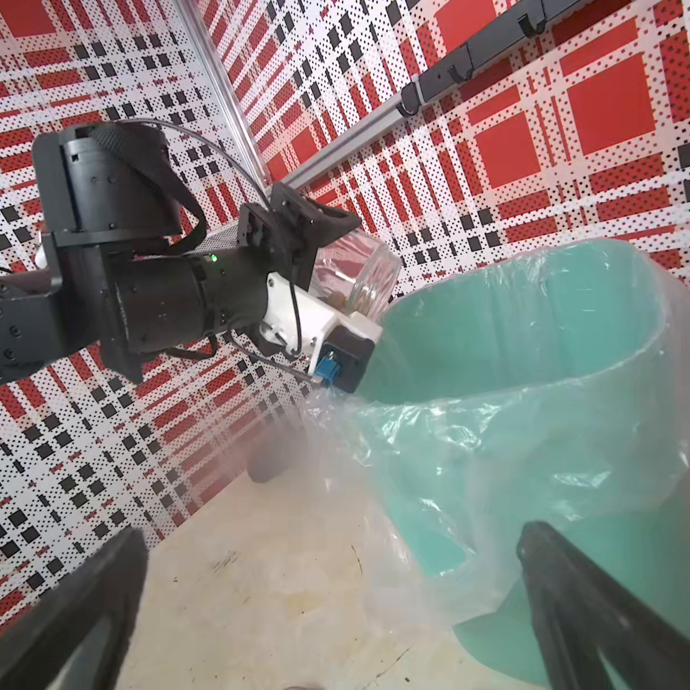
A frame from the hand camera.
Robot self-check: advance 18 centimeters in gripper direction; still short of the teal bin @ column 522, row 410? Yes or no?
no
Must the jaws be moved left so they line up with the teal bin? Yes or no?
no
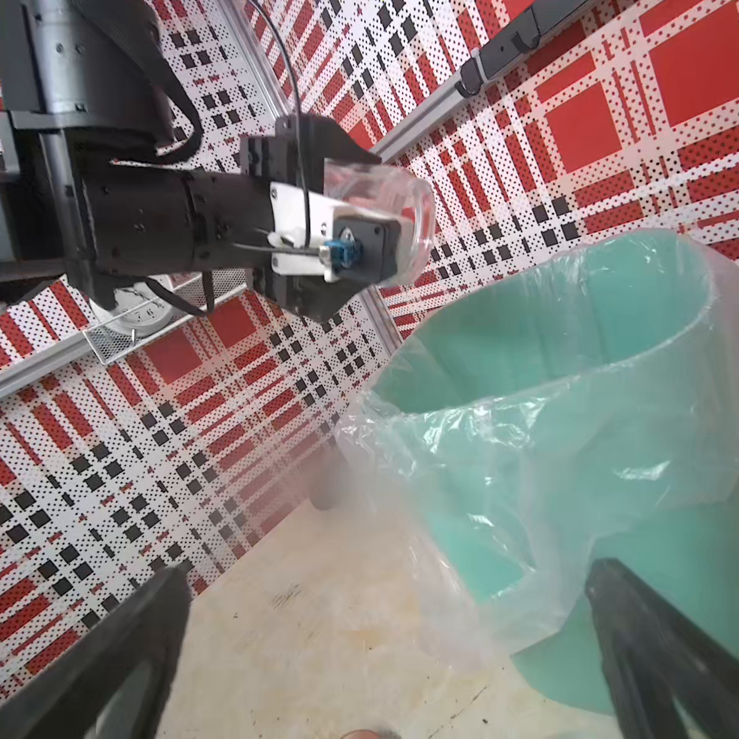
Robot self-check: advance 6 centimeters in gripper direction; still short of the teal bin @ column 559, row 417? Yes or no?
yes
Must the jaws be moved left so they line up with the teal bin @ column 559, row 417? Yes or no?
no
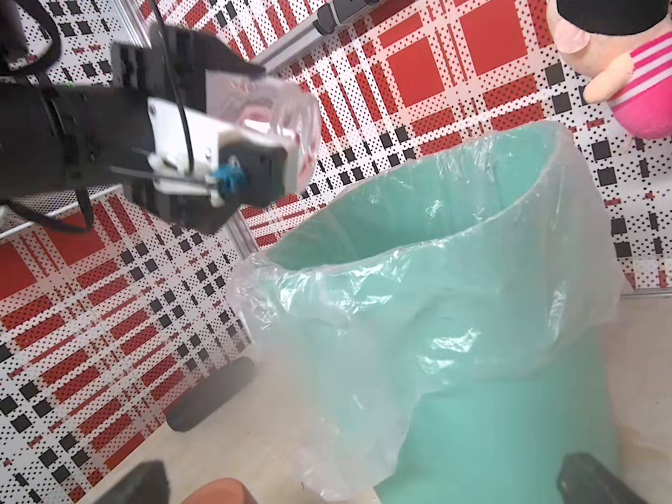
Robot self-check: advance 6.8 centimeters in gripper direction; still short of the teal bin @ column 434, row 298? Yes or no?
yes
Must the jaws be moved left so they line up with the teal bin @ column 434, row 298? Yes or no?
no
